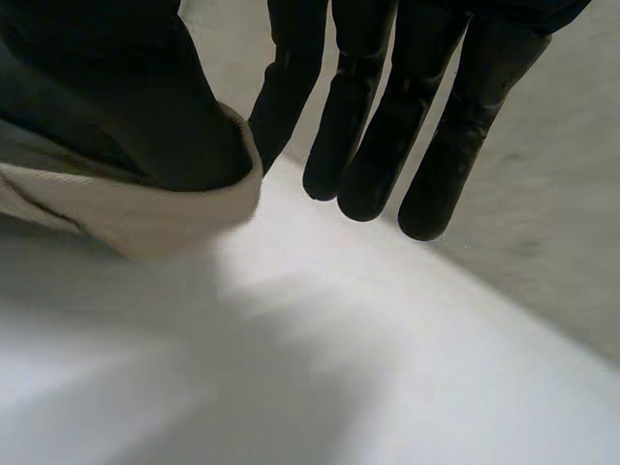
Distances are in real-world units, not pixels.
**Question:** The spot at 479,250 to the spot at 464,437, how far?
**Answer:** 31.5 centimeters.

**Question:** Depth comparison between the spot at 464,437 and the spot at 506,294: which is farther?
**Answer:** The spot at 506,294.

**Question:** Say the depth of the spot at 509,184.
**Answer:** 51.2 centimeters.

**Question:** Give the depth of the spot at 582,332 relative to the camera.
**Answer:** 47.7 centimeters.

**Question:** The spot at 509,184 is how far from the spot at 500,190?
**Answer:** 1.3 centimeters.

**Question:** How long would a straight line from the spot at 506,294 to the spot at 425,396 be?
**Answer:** 29.2 centimeters.

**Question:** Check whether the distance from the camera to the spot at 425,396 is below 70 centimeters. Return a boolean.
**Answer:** True

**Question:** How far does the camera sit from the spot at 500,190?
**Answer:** 51.8 centimeters.

